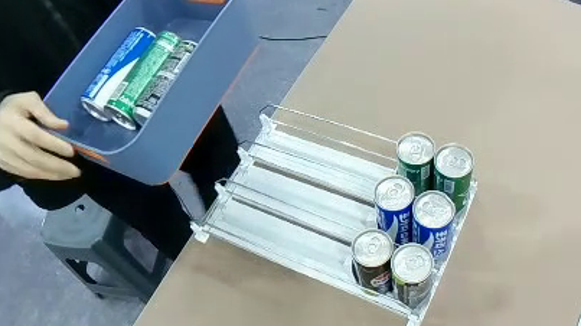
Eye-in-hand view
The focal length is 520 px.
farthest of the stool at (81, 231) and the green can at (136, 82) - the stool
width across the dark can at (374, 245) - 4 cm
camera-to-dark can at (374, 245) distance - 63 cm
